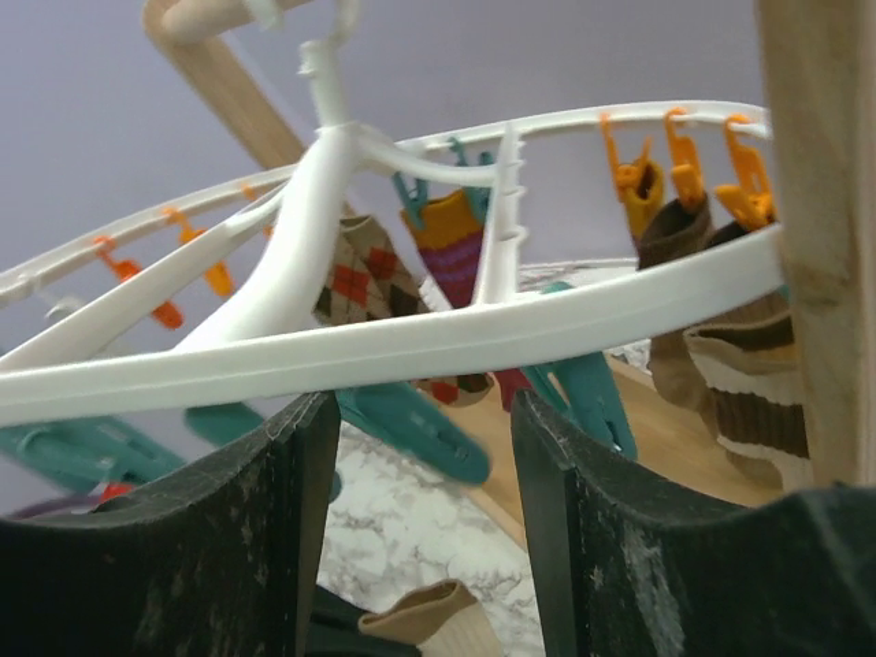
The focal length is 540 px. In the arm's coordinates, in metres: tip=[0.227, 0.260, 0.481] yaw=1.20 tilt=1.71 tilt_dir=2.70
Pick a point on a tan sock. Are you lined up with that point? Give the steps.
Tan sock: at (440, 619)
Where the gripper would land if lowered straight down: (421, 402)
Gap right in the image ≈ -0.095 m, after correcting for the viewing angle (in raw pixels, the point is right of the landing spot)
Gap up in the image ≈ 0.022 m, after correcting for the viewing angle (in raw pixels, the point is below the landing spot)
Image right, in the arm's axes = (cos(yaw), sin(yaw)) = (cos(1.20), sin(1.20)) = (0.362, 0.932)
Image up, in the arm's axes = (-sin(yaw), cos(yaw)) = (-0.932, 0.362)
Move = gap right · image right + gap up · image up = -0.095 · (0.362, 0.932) + 0.022 · (-0.932, 0.362) = (-0.055, -0.081) m
New position = tip + move = (0.227, 0.260) + (-0.055, -0.081) = (0.172, 0.179) m
Length of the move = √((-0.055)² + (-0.081)²) = 0.098 m
Lined up (within 0.02 m)? 0.098 ≥ 0.02, so no
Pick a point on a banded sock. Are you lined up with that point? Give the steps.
Banded sock: at (448, 240)
Where the gripper would land if lowered straight down: (421, 402)
Gap right in the image ≈ -0.050 m, after correcting for the viewing angle (in raw pixels, the point is right of the landing spot)
Gap up in the image ≈ 0.296 m
Image right, in the arm's axes = (cos(yaw), sin(yaw)) = (cos(1.20), sin(1.20)) = (0.362, 0.932)
Image up, in the arm's axes = (-sin(yaw), cos(yaw)) = (-0.932, 0.362)
Move = gap right · image right + gap up · image up = -0.050 · (0.362, 0.932) + 0.296 · (-0.932, 0.362) = (-0.294, 0.061) m
New position = tip + move = (0.227, 0.260) + (-0.294, 0.061) = (-0.067, 0.321) m
Length of the move = √((-0.294)² + 0.061²) = 0.300 m
Lined up (within 0.02 m)? 0.300 ≥ 0.02, so no
